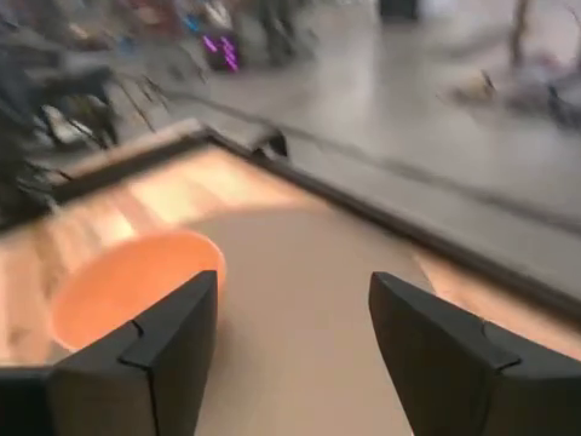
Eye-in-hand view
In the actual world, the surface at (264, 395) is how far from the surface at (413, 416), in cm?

About 24.3 centimeters.

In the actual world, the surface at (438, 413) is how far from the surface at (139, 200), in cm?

About 60.4 centimeters.

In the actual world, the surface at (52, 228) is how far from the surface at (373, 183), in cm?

About 195.5 centimeters.

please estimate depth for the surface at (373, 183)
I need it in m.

About 2.330 meters.

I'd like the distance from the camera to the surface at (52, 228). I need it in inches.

About 22.7 inches.

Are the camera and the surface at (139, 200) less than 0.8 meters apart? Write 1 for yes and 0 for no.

1

